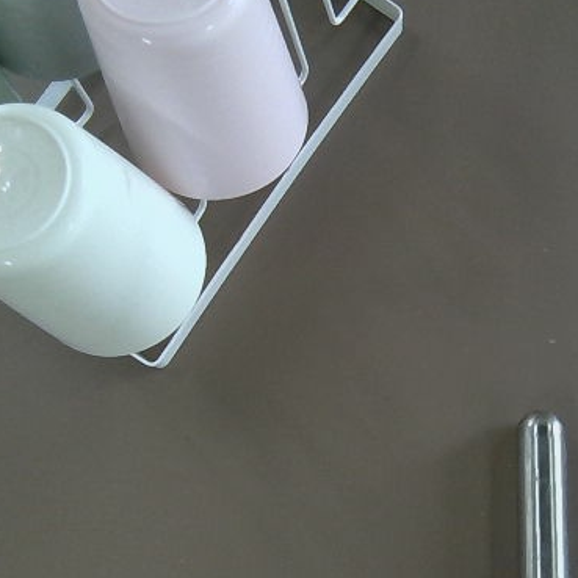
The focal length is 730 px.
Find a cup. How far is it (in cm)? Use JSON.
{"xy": [193, 54], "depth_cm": 25.4}
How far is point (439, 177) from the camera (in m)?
0.409
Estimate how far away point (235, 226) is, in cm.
40.3
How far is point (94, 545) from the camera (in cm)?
38.7
